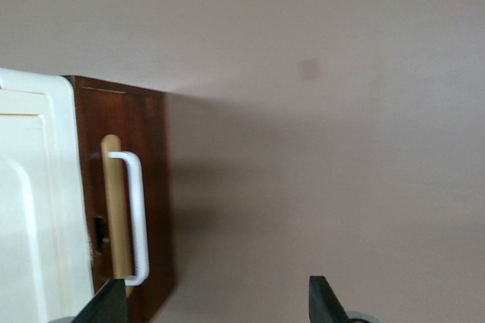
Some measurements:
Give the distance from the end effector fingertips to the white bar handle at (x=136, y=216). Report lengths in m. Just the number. 0.244
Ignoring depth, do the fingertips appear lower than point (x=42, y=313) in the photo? no
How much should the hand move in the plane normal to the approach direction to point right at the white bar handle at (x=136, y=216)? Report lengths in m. left by 0.112, then down by 0.042
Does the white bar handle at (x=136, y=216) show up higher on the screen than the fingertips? yes
